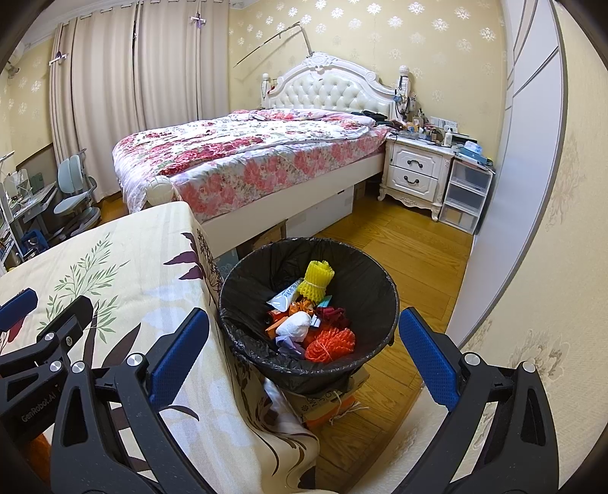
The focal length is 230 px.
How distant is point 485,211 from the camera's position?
4.487ft

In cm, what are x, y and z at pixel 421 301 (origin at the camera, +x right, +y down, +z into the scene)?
(56.6, 27.1, 101.2)

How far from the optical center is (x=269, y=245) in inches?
17.02

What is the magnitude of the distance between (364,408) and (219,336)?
65.4cm

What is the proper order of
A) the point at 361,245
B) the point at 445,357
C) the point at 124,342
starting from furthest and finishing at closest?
the point at 361,245 → the point at 124,342 → the point at 445,357

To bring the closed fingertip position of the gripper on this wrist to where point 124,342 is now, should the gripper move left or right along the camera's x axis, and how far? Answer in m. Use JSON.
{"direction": "left", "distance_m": 0.195}

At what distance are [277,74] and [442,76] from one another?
199.3 centimetres

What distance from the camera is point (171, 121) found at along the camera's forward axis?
232.0 cm

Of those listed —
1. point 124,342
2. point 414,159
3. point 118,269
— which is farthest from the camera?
point 414,159

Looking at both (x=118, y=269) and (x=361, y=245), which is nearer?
(x=118, y=269)

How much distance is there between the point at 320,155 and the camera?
3.728ft

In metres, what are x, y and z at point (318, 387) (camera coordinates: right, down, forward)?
(0.022, 0.227, 0.325)

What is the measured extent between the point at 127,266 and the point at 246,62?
3.497 metres

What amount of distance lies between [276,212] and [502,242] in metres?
0.924

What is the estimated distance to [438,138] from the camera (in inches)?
61.11

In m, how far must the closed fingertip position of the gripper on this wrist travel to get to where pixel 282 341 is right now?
0.255

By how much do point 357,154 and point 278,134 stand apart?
572 millimetres

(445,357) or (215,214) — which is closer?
(445,357)

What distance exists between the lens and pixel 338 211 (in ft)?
5.106

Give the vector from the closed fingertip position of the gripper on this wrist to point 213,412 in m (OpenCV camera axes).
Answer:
(-0.077, 0.102, 0.018)

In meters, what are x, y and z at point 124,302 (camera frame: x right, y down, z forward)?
(-0.226, 0.071, 0.222)

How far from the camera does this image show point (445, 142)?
147.2 centimetres

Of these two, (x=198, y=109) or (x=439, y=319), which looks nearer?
(x=439, y=319)

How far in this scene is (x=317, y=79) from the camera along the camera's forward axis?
2.040 m

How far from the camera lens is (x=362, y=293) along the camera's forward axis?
0.392m

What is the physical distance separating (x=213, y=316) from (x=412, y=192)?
1.745 m

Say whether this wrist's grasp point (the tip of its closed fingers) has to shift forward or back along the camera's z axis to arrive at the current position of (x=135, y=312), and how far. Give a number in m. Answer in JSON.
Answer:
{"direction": "forward", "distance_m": 0.085}
